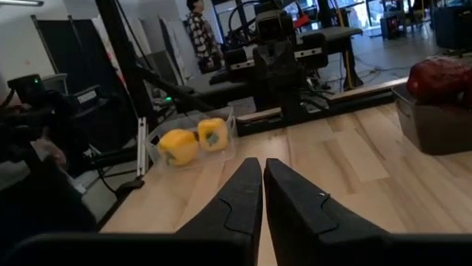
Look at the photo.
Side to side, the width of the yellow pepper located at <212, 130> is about 6.2 cm.
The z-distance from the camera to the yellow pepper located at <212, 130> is 67.8 cm.
